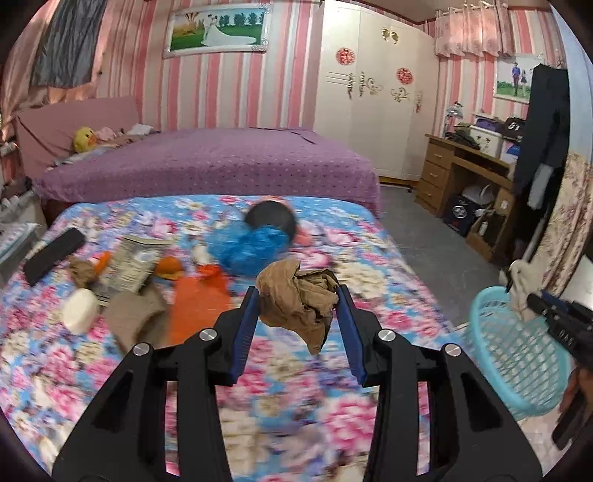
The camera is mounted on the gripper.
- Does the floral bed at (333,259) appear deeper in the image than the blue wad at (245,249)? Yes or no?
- yes
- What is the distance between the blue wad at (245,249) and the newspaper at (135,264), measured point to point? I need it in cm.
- It comes to 15.3 centimetres.
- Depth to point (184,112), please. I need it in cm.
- Approximately 234.2 centimetres.
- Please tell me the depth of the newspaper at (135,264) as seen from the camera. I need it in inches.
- 9.6 inches, roughly.
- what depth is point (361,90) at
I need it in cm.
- It's 202.6 centimetres away.
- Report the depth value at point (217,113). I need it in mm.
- Looks like 2449 millimetres.
